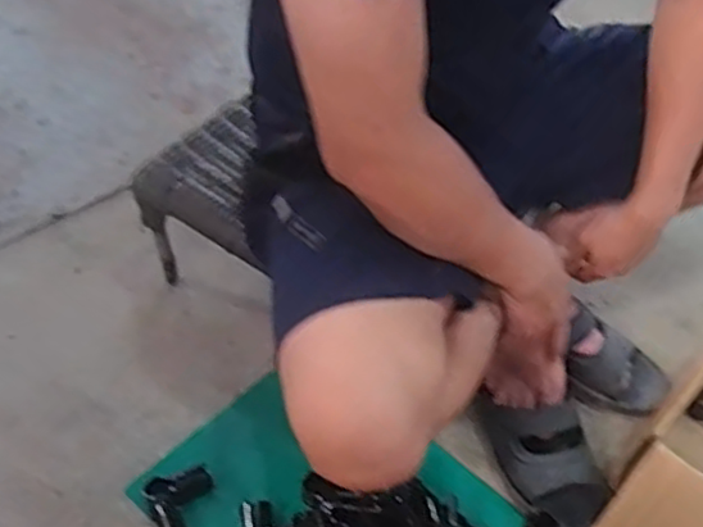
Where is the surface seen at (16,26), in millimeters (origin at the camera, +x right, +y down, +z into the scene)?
(-647, -450, 1537)

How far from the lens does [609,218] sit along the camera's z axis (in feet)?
3.10

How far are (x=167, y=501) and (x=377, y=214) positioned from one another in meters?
0.42

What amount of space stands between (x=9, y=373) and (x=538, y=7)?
0.76 meters

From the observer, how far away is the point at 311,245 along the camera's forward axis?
2.490 feet

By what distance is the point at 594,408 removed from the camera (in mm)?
1012

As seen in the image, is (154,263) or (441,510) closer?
(441,510)

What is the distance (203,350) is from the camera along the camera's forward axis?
1.04 metres

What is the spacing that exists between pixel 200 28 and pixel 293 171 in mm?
858

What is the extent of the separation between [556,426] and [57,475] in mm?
598

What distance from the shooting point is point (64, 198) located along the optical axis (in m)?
1.22

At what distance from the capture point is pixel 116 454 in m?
0.93

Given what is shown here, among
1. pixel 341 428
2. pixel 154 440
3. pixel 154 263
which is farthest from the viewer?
pixel 154 263

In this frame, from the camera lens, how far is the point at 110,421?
0.97m

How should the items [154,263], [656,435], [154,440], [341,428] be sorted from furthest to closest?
[154,263] → [154,440] → [656,435] → [341,428]

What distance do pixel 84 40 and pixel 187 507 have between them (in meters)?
0.99

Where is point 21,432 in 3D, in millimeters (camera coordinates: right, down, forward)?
(-413, 211, 941)

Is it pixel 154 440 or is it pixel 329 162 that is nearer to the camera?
pixel 329 162

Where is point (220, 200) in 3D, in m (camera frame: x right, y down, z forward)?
(-0.163, -0.074, 0.973)

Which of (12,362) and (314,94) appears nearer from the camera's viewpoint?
(314,94)

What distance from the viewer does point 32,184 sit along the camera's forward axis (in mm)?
1234

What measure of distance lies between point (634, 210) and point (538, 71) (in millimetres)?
189

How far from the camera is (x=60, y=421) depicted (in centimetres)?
96.1
